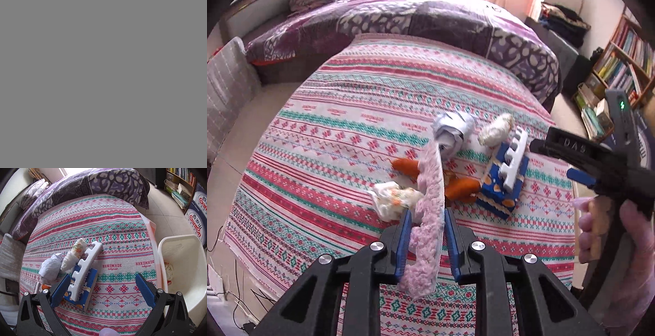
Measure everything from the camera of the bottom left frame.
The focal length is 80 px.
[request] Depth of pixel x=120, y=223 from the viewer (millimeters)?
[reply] ~196 millimeters
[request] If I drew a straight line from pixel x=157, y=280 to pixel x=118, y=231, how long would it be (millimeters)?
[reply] ~147 millimeters
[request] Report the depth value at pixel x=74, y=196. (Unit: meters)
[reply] ~0.347 meters
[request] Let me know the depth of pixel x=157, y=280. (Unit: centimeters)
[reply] ~12.9 centimeters
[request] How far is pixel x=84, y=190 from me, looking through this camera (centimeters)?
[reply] ~32.0 centimeters
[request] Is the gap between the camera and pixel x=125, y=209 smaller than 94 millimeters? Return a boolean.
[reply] False
